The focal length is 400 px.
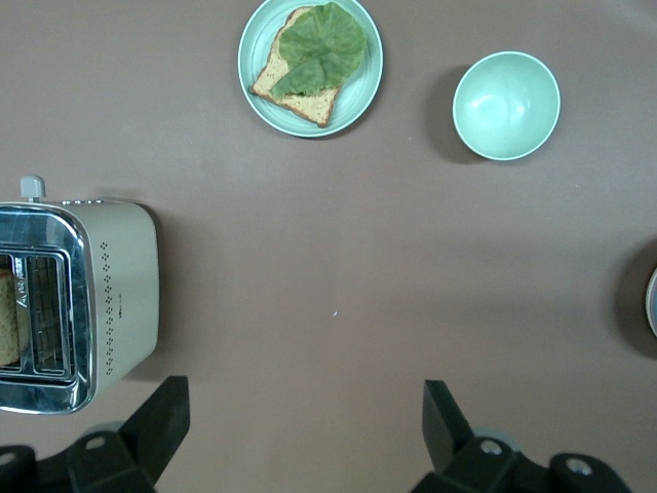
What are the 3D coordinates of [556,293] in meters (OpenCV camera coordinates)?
(0.337, 0.063, 0.592)

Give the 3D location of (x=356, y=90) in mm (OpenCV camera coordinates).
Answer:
(35, -224, 556)

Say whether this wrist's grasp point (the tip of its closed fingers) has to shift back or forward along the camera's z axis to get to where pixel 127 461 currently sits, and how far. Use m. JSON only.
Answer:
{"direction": "back", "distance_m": 0.063}

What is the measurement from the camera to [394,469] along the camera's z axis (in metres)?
0.648

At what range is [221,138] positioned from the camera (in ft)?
1.916

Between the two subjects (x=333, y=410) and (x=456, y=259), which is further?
(x=333, y=410)

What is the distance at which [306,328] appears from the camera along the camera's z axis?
620mm

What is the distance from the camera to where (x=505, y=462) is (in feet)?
0.328

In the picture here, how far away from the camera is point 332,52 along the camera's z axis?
1.744 feet

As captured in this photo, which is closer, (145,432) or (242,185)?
(145,432)

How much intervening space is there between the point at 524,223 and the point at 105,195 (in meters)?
0.631

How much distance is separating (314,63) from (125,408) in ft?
2.028

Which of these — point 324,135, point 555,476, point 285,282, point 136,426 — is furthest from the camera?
point 285,282

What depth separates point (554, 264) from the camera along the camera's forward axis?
1.921 ft

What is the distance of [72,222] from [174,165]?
188 mm

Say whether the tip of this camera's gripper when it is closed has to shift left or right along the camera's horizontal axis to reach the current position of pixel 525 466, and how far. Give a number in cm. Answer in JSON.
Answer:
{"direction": "right", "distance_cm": 6.1}

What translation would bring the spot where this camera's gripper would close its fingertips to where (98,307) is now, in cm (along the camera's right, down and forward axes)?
(-26.4, 0.4, 30.0)

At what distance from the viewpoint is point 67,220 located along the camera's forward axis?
0.440 metres

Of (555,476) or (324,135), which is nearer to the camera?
(555,476)

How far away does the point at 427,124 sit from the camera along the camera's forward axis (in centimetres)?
56.6

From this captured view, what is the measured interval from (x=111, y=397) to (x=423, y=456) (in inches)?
20.60

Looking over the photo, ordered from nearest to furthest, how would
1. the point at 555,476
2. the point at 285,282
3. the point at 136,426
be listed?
1. the point at 555,476
2. the point at 136,426
3. the point at 285,282

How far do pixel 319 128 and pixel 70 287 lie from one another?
14.58 inches

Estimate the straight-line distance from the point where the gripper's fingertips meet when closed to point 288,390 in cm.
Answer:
50.4

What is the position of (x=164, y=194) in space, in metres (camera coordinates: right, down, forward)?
(-0.253, -0.085, 0.601)

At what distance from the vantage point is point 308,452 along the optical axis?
65.2 cm

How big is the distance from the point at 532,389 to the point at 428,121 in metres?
0.440
